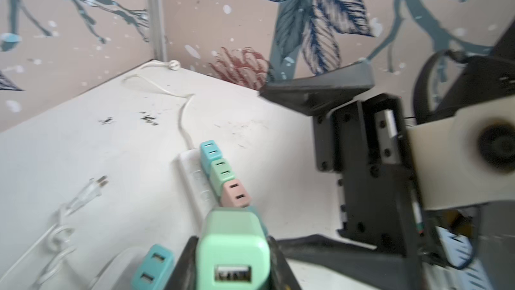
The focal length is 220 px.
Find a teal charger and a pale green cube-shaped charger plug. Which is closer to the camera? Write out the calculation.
Teal charger: pixel (154, 272), depth ≈ 20.7 cm
Pale green cube-shaped charger plug: pixel (233, 252), depth ≈ 7.2 cm
Compare the depths: 7.2 < 20.7
Closer: pale green cube-shaped charger plug
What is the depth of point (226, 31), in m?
0.680
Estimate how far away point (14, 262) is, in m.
0.267
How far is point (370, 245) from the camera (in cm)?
15.5
